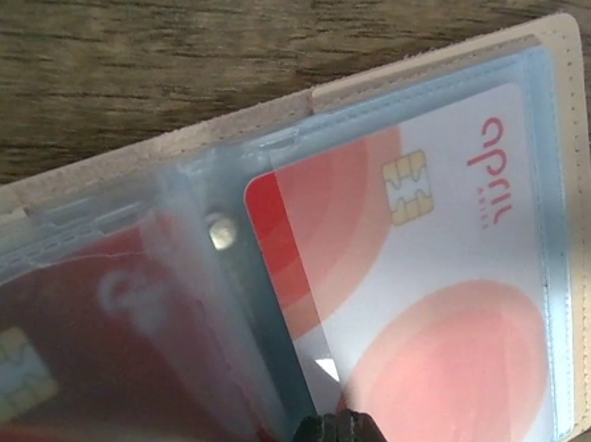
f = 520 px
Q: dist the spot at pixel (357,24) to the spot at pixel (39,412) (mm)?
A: 75 mm
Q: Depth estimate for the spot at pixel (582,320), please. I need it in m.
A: 0.117 m
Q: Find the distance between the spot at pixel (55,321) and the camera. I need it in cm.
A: 7.1 cm
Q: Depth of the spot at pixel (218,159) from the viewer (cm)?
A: 7.7 cm
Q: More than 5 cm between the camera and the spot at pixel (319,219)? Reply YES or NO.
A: YES
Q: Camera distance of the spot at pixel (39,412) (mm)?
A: 72 mm
